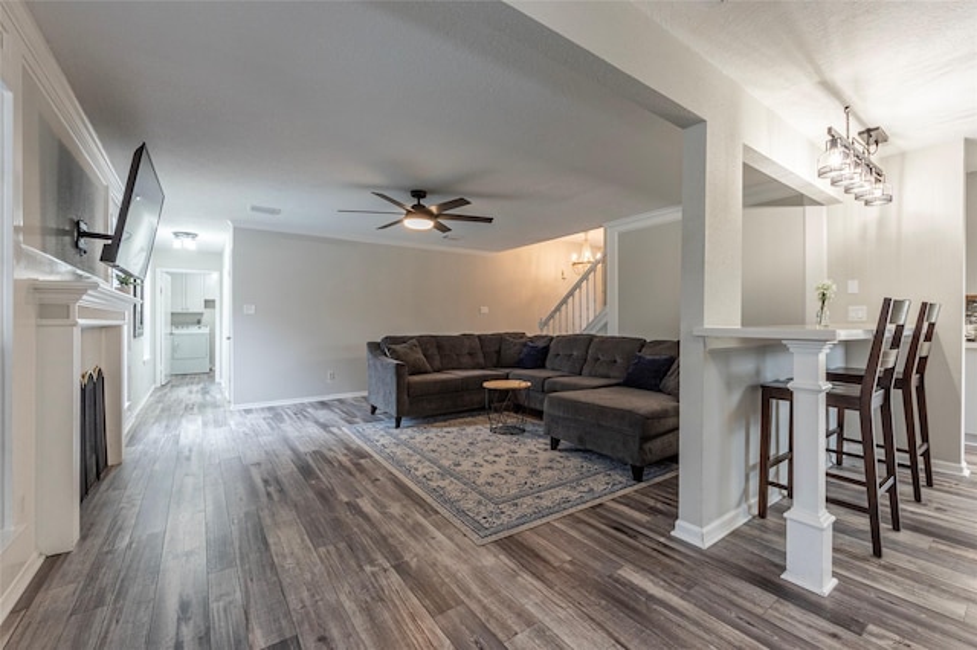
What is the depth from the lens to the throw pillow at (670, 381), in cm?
342.2
